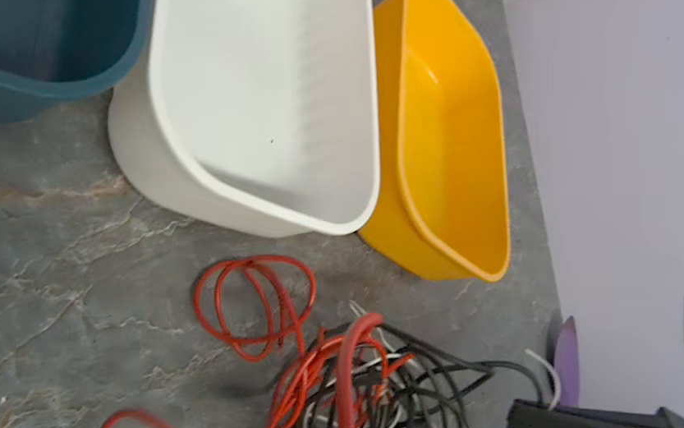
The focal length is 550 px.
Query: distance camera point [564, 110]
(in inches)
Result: 32.3in
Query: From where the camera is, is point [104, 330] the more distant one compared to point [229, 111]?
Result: nope
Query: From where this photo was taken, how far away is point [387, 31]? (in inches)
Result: 17.4in
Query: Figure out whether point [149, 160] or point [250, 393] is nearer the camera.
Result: point [149, 160]
